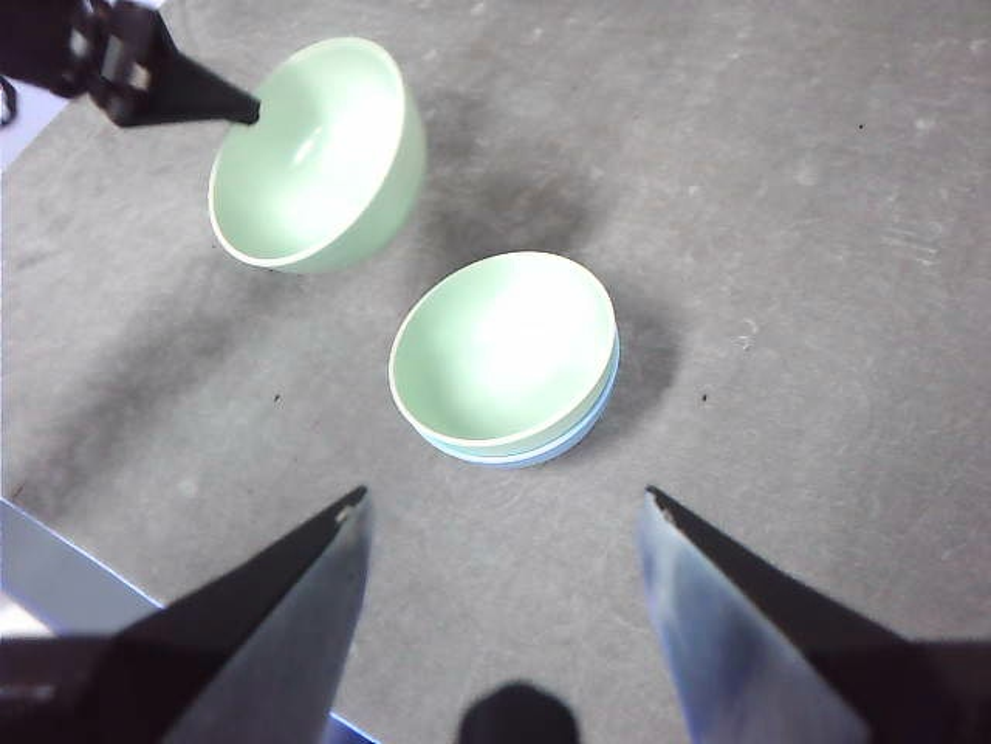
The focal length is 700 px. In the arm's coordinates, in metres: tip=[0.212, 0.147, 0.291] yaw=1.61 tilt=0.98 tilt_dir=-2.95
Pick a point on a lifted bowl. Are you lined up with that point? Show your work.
Lifted bowl: at (316, 155)
Going straight down, the gripper lands at: (624, 733)
Error right in the image ≈ -0.164 m
Error up in the image ≈ 0.330 m
Image right, in the arm's axes = (cos(yaw), sin(yaw)) = (cos(1.61), sin(1.61)) = (-0.039, 0.999)
Image up, in the arm's axes = (-sin(yaw), cos(yaw)) = (-0.999, -0.039)
Move = error right * image right + error up * image up = -0.164 * (-0.039, 0.999) + 0.330 * (-0.999, -0.039) = (-0.323, -0.177) m
New position = tip + move = (0.212, 0.147) + (-0.323, -0.177) = (-0.111, -0.030) m
Distance to move = sqrt((-0.323)^2 + (-0.177)^2) = 0.368 m
Lined up (within 0.02 m)? 0.368 >= 0.02, so no
